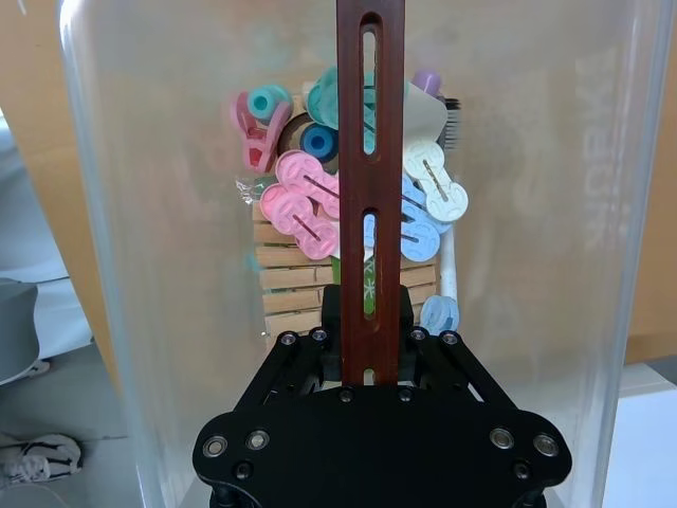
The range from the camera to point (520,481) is 9.8 centimeters.
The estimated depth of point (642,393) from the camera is 37.2 centimeters.
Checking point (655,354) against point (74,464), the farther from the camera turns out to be point (74,464).
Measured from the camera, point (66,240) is 38.6 centimeters away.
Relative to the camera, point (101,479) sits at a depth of 105.9 centimeters.
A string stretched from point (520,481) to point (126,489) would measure 126.7 centimeters.
